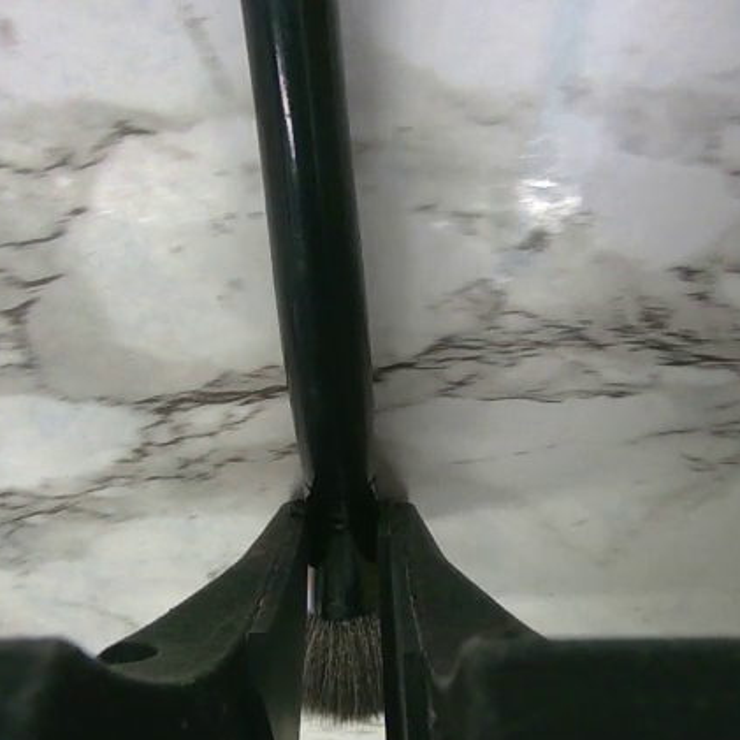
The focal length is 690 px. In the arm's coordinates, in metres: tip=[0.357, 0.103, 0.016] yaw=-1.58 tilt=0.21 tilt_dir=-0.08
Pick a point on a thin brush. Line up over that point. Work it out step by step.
Thin brush: at (290, 34)
Going straight down, the gripper lands at: (356, 517)
Error right in the image ≈ -0.004 m
Error up in the image ≈ 0.093 m
Image right, in the arm's axes = (cos(yaw), sin(yaw)) = (cos(-1.58), sin(-1.58)) = (-0.009, -1.000)
Image up, in the arm's axes = (-sin(yaw), cos(yaw)) = (1.000, -0.009)
Move = error right · image right + error up · image up = -0.004 · (-0.009, -1.000) + 0.093 · (1.000, -0.009) = (0.093, 0.003) m
New position = tip + move = (0.357, 0.103) + (0.093, 0.003) = (0.450, 0.106) m
Distance to move = √(0.093² + 0.003²) = 0.093 m
Lined up to begin with (within 0.02 m)? 0.093 ≥ 0.02, so no
